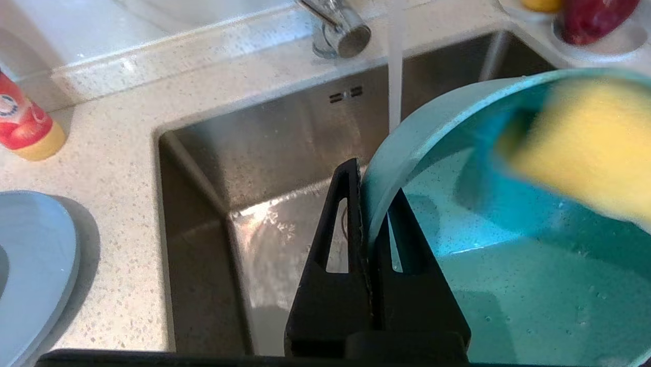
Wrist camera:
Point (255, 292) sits 50.6 cm from the camera.
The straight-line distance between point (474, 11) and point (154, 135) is 47.1 cm.
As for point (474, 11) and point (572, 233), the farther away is point (474, 11).
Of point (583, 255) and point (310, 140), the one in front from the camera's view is point (583, 255).
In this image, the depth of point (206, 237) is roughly 45.0 cm.
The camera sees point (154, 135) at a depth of 41.2 cm.
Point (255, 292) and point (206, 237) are 12.0 cm apart.
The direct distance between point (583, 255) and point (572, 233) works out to 1.0 cm.
